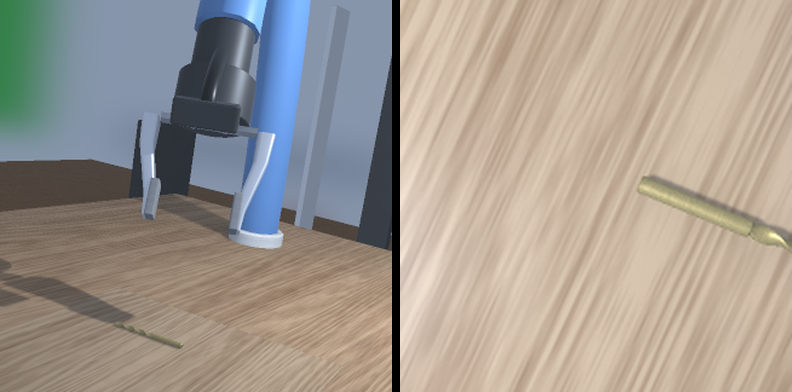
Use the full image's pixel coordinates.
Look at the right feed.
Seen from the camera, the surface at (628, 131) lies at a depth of 0.201 meters.
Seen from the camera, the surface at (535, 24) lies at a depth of 0.204 meters.
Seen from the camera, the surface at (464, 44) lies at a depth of 0.206 meters.
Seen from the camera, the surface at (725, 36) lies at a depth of 0.198 meters.
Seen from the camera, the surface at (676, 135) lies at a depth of 0.200 meters.
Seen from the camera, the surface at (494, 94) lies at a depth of 0.205 meters.
